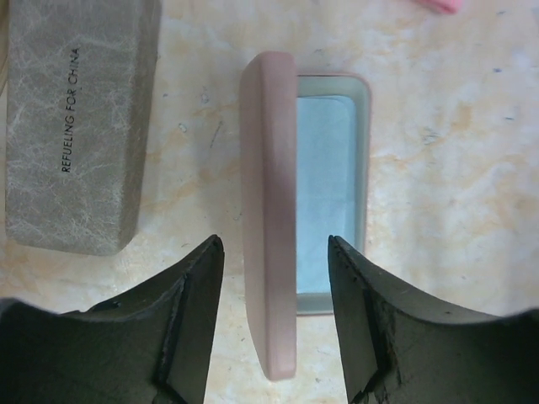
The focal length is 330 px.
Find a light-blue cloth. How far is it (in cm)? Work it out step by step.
Position in the image: (326, 118)
Endpoints: (325, 292), (327, 96)
Apparent span = sqrt((327 - 325)**2 + (292 - 96)**2) = 196 px
Physical span ~ 13.9 cm
Depth = focal length * physical span / apparent span = 330 * 13.9 / 196 = 23.4 cm
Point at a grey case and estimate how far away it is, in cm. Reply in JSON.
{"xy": [82, 56], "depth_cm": 17.2}
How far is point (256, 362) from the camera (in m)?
0.254
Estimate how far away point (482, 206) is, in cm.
23.9
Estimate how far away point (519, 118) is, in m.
0.227
